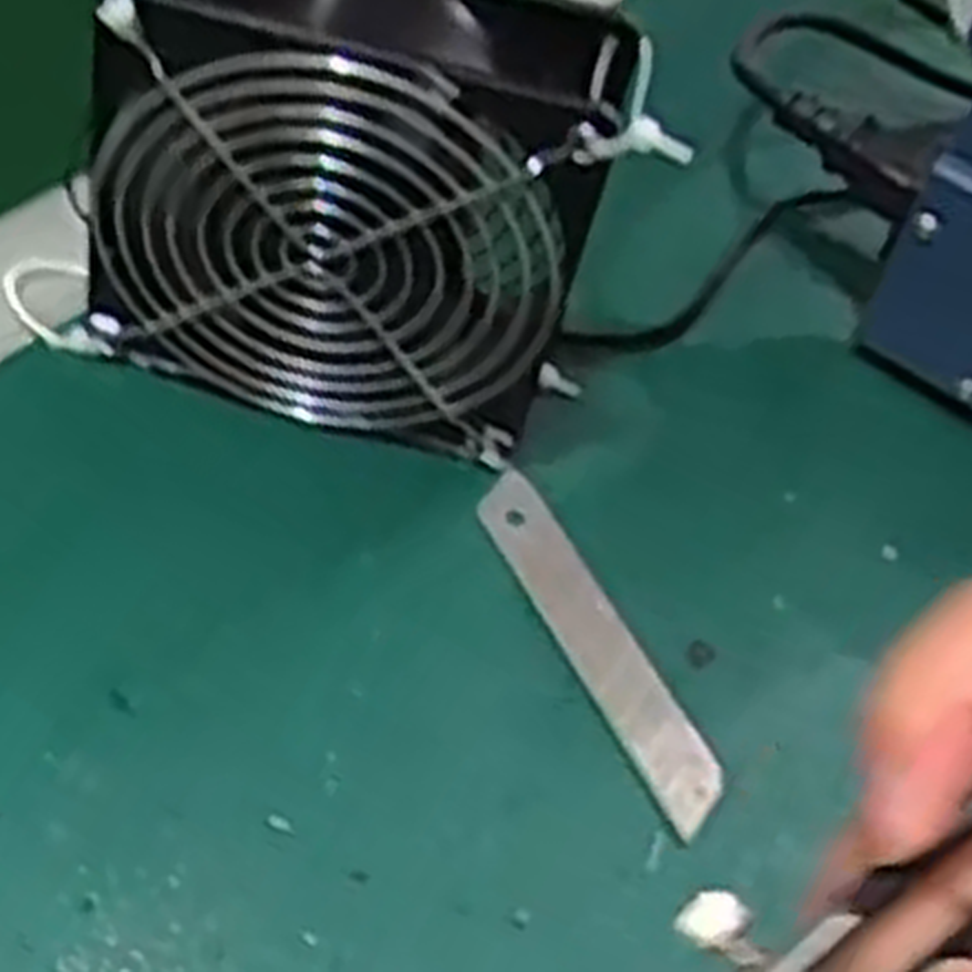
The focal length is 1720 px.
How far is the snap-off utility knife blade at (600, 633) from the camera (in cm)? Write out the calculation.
Endpoints: (497, 478), (708, 817)
Physical span ≈ 9.9 cm
Apparent span = √((708 − 497)² + (817 − 478)²) = 399 px
Depth = focal length × physical span / apparent span = 1720 × 9.9 / 399 = 42.7 cm
